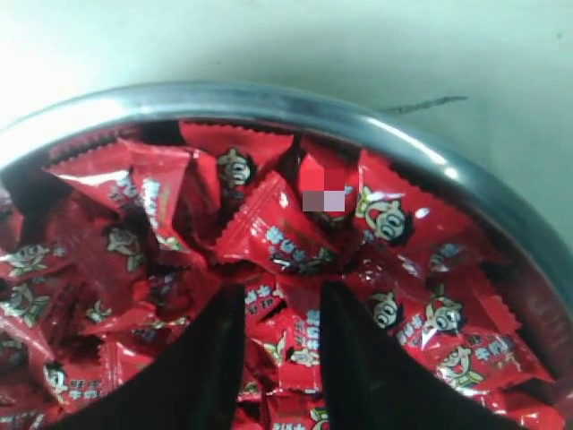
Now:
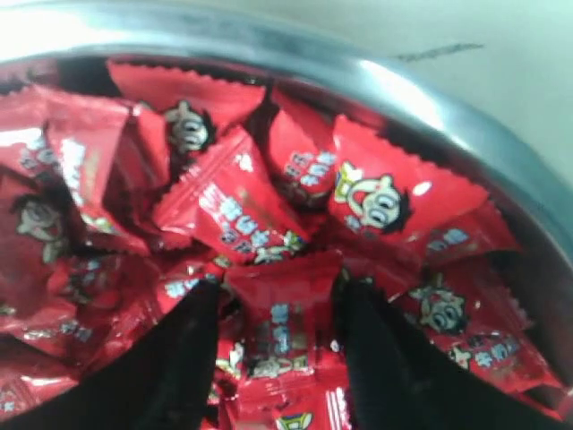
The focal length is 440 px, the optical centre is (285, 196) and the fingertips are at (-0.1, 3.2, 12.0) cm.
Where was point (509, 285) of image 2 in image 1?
[500, 293]
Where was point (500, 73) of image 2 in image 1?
[485, 120]
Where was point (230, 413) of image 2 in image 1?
[270, 406]
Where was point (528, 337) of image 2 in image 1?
[519, 336]
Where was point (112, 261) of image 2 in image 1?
[182, 274]
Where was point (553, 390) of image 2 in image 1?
[545, 383]
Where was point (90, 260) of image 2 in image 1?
[166, 275]
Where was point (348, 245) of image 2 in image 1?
[367, 256]
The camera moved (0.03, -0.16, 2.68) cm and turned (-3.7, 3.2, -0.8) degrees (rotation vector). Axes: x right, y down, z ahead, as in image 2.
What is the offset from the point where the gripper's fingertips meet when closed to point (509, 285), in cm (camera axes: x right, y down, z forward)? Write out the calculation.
In image 1: (500, 293)
Lens distortion: small
Corrected for the turn = (500, 293) rotated by (3.7, -3.2, 0.8) degrees = (467, 264)
Parallax in x = 467 - 509 = -42 px
Pixels from centre = 467 - 285 = 182 px
Depth = (focal length * move right - pixels from centre * move ahead) / parallax = (440 * 0.03 - 182 * 2.68) / (-42) = (13.2 - 487.76) / (-42) = -474.56 / (-42) = 11.3 cm
Right of the camera = (x - centre x) * depth / focal length = (509 - 285) * 11.3 / 440 = 5.8 cm
Down from the camera = (y - centre y) * depth / focal length = (285 - 196) * 11.3 / 440 = 2.3 cm
From the fingertips = (right, down, depth) - fingertips = (5.8, 2.3, 11.3) - (-0.1, 3.2, 12.0) = (5.9, -0.9, -0.7) cm
Between the fingers? no
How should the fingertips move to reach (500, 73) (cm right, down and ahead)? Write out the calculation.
In image 1: (485, 120)
Lens distortion: small
Corrected for the turn = (485, 120) rotated by (3.7, -3.2, 0.8) degrees = (460, 95)
Parallax in x = 460 - 500 = -40 px
Pixels from centre = 460 - 285 = 175 px
Depth = (focal length * move right - pixels from centre * move ahead) / parallax = (440 * 0.03 - 175 * 2.68) / (-40) = (13.2 - 469) / (-40) = -455.8 / (-40) = 11.4 cm
Right of the camera = (x - centre x) * depth / focal length = (500 - 285) * 11.4 / 440 = 5.6 cm
Down from the camera = (y - centre y) * depth / focal length = (73 - 196) * 11.4 / 440 = -3.2 cm
From the fingertips = (right, down, depth) - fingertips = (5.6, -3.2, 11.4) - (-0.1, 3.2, 12.0) = (5.7, -6.4, -0.6) cm
Between the fingers? no
